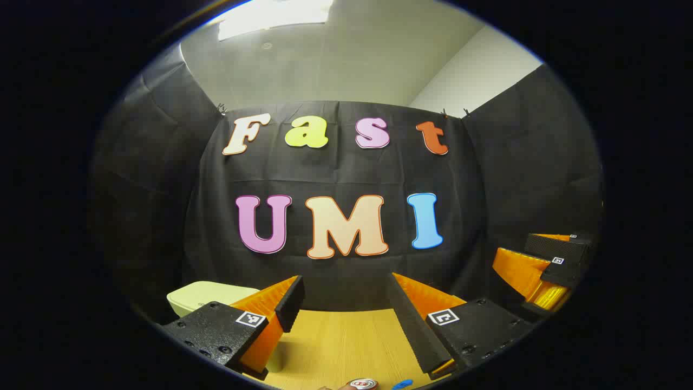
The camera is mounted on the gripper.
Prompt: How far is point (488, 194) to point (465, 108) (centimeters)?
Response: ~78.7 centimeters.

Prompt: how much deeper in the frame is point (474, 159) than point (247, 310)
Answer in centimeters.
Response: ~67.8 centimeters.

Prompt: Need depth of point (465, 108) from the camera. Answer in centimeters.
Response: ~87.8 centimeters.

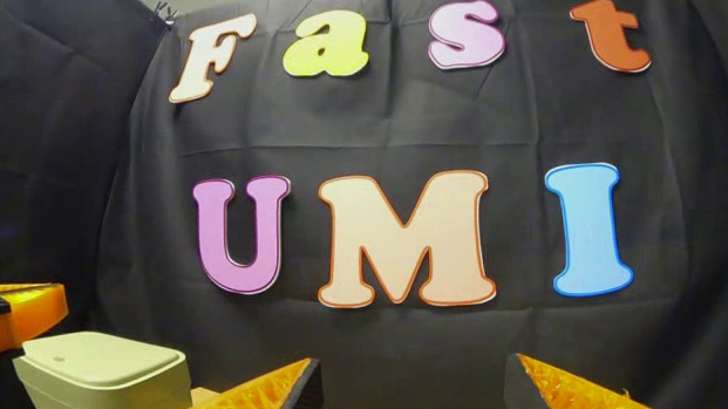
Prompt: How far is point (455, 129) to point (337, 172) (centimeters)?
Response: ~27.7 centimeters.

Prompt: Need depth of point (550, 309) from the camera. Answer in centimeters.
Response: ~62.7 centimeters.

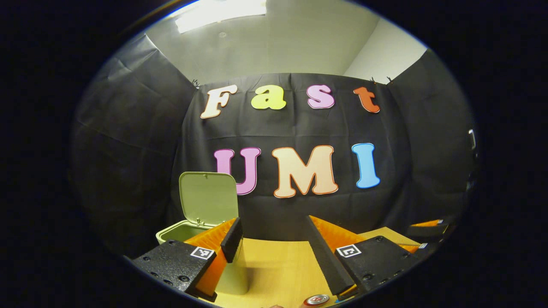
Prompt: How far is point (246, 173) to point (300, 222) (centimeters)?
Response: ~42.8 centimeters.

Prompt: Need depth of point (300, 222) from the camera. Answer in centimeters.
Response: ~65.9 centimeters.

